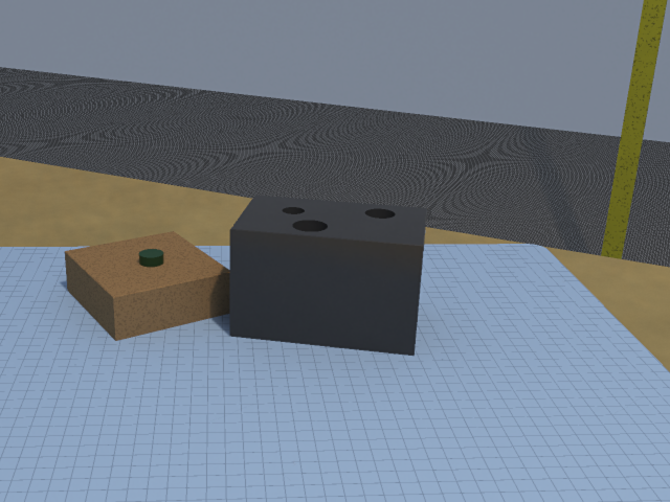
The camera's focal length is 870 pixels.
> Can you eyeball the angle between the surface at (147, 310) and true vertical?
0°
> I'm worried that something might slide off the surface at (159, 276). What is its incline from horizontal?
0°
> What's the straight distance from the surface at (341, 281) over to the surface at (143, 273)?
13 cm
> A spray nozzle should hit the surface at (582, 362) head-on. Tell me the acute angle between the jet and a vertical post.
0°
